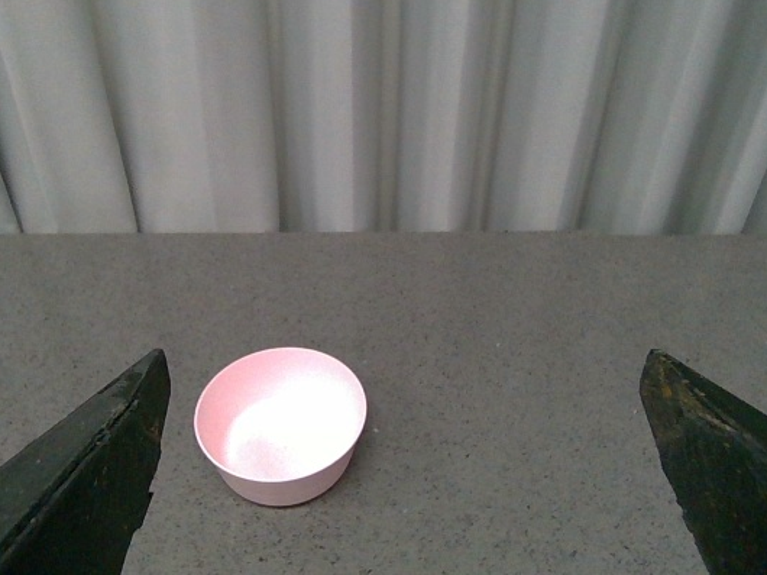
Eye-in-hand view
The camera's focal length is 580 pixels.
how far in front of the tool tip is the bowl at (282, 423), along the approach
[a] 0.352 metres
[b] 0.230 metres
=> b
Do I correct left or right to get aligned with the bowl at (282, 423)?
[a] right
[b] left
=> b
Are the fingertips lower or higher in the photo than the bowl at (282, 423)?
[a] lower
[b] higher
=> b
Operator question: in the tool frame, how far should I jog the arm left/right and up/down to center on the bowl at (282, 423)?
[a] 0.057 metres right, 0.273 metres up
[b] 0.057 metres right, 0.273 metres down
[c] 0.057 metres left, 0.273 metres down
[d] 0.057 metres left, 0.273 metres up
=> c
